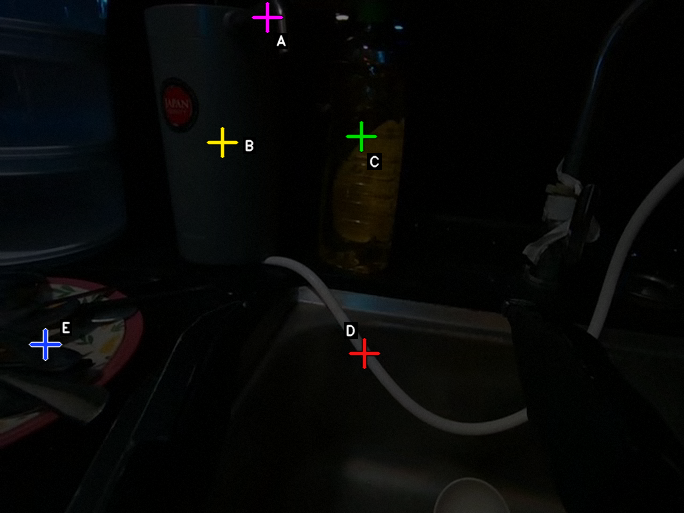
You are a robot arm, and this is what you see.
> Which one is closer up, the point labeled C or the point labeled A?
The point labeled A.
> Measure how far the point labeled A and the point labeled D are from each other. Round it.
30 centimetres.
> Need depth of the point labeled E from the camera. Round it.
26 centimetres.
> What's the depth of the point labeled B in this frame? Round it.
40 centimetres.
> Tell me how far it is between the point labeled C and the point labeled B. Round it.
14 centimetres.
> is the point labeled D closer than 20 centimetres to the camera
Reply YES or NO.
NO.
